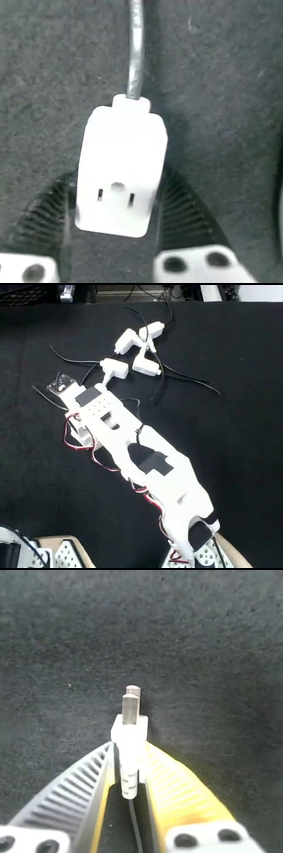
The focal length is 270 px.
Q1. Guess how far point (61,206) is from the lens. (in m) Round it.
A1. 0.10

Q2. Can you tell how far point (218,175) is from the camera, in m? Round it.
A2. 0.13

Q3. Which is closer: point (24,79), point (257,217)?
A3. point (24,79)

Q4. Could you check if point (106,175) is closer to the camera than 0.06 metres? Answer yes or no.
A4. No

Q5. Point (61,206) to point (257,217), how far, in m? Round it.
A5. 0.10

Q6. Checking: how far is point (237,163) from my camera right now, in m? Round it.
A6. 0.12

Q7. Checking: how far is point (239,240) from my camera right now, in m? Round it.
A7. 0.14

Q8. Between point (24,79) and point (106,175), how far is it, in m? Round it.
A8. 0.05

